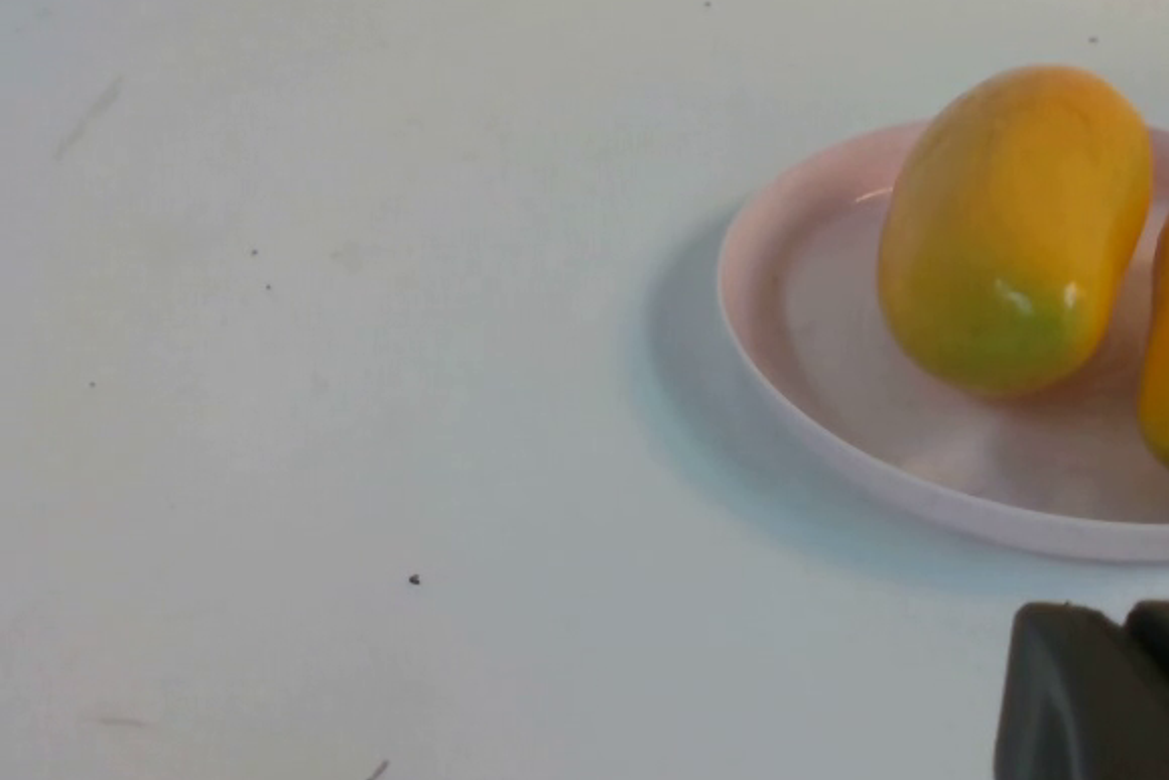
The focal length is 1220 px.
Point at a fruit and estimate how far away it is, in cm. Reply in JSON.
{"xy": [1022, 188], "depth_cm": 28.9}
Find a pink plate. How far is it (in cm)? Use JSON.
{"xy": [1051, 472], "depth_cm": 30.6}
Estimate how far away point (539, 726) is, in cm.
25.6
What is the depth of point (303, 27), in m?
0.52
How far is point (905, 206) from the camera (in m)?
0.32
